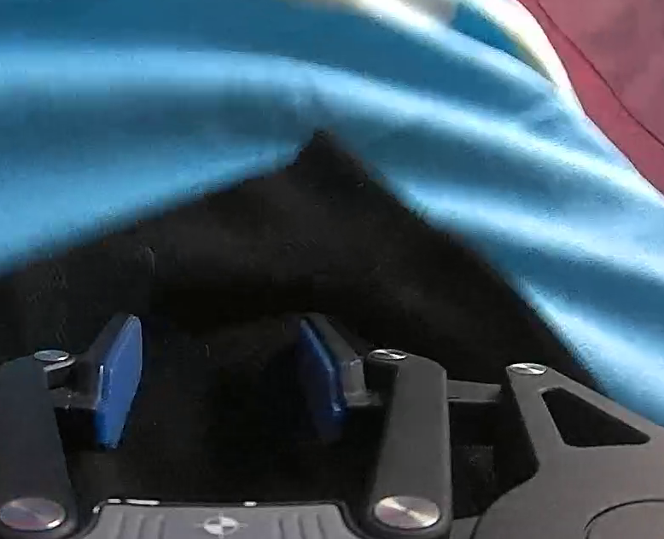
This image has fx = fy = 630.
Query: Check: the point at (79,15) nearer than 400 mm to camera?
Result: yes
Query: Is the point at (20,315) set back farther from the camera than the point at (213,124)?
Result: no
Query: Between the point at (547,141) and the point at (213,124), how far is it? I need it in mm.
Result: ~146 mm
Query: the depth at the point at (421,182)? I need it in mm.
Result: ~234 mm
Query: Please report the distance between the lens and the point at (547,141). I need it in mm.
Result: ~269 mm
